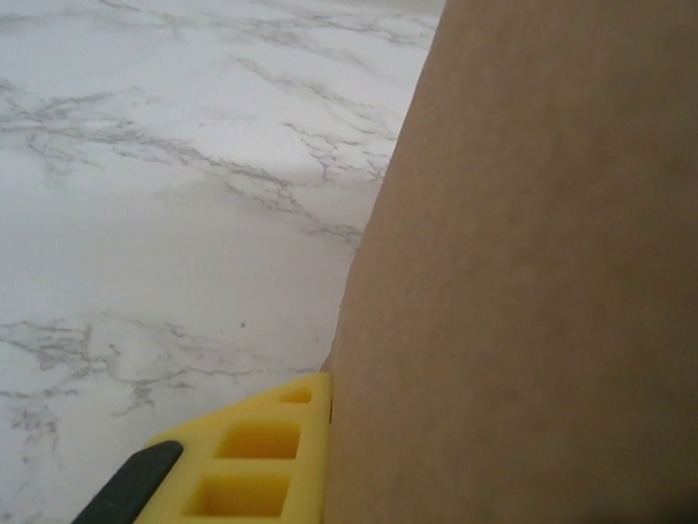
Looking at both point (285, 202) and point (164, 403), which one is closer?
point (164, 403)

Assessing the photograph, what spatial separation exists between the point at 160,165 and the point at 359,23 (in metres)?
0.237

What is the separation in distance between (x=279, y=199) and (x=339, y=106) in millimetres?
99

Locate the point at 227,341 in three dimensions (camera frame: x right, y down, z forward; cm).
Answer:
(-5.0, 3.2, 18.5)

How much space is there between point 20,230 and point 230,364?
115mm

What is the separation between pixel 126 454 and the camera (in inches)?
6.03

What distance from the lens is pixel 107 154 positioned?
23.6cm

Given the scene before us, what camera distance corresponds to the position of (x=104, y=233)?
0.673ft

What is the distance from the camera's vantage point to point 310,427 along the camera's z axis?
0.228 ft

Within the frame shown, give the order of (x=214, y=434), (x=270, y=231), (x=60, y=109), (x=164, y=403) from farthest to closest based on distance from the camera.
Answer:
(x=60, y=109) > (x=270, y=231) > (x=164, y=403) > (x=214, y=434)

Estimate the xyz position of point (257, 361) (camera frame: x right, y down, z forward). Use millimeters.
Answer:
(-37, 40, 182)

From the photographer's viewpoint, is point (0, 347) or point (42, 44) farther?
point (42, 44)

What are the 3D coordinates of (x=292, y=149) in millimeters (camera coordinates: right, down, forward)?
(-33, -66, 265)

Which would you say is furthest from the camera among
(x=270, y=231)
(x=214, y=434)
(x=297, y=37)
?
(x=297, y=37)

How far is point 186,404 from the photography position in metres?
0.167

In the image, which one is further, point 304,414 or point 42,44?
point 42,44

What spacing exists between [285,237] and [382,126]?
118 millimetres

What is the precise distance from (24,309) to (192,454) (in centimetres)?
15.7

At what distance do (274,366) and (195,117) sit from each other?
0.544 ft

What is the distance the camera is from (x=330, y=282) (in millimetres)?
212

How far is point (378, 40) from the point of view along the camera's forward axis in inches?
14.53

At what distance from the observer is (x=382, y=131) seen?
0.961 ft

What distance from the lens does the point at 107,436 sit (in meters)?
0.155
